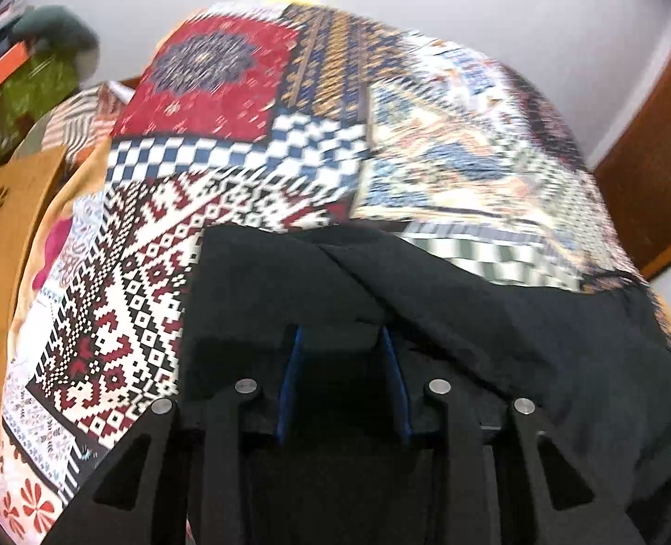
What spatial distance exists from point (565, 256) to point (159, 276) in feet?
1.029

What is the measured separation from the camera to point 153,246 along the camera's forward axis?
0.585 feet

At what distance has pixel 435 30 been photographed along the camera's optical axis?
0.718 meters

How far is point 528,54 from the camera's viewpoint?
0.713 metres

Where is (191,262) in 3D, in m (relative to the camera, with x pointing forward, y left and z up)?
(0.180, 0.100, 0.006)

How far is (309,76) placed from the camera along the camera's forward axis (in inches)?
9.83

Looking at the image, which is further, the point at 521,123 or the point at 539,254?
the point at 521,123

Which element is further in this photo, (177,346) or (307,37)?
(307,37)

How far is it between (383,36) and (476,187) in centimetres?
32.6

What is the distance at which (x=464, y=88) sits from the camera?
305 mm

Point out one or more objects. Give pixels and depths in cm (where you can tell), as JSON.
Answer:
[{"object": "black garment", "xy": [527, 333]}, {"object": "patchwork bedspread", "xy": [247, 146], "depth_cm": 20.3}, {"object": "brown carved board", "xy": [2, 239]}]

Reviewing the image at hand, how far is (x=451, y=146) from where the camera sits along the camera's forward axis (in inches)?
10.50

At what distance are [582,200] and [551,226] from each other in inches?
11.16

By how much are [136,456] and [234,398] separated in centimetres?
3.5

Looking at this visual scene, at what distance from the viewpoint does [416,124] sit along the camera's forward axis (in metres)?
0.267

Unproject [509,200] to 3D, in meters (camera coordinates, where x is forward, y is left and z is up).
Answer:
(0.178, -0.128, 0.052)

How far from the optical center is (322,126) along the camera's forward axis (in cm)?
23.1

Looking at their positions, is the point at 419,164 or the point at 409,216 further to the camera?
the point at 419,164
